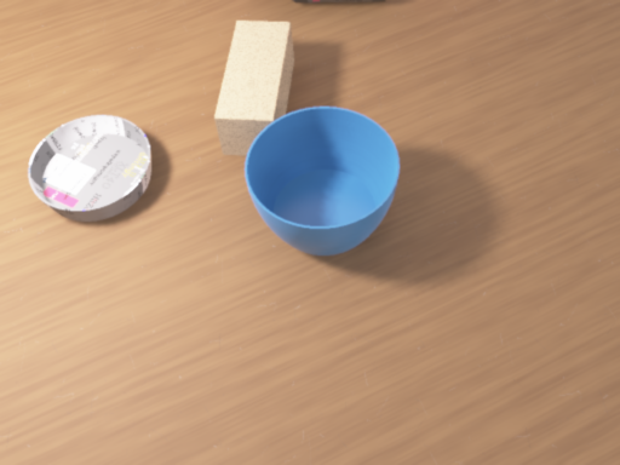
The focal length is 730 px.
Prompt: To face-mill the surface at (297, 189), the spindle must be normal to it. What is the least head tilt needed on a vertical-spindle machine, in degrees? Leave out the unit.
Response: 0

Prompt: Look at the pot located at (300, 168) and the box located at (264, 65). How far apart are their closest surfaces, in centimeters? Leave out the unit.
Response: 1.5

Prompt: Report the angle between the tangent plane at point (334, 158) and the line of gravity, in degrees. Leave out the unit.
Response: 22

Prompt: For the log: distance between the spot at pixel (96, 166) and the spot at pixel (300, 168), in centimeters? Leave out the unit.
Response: 20.5

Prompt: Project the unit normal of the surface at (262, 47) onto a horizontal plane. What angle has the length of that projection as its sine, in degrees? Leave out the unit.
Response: 0

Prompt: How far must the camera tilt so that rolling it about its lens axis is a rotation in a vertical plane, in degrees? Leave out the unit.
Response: 57

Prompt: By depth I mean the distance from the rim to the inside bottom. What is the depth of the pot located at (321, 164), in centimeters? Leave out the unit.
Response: 6.9

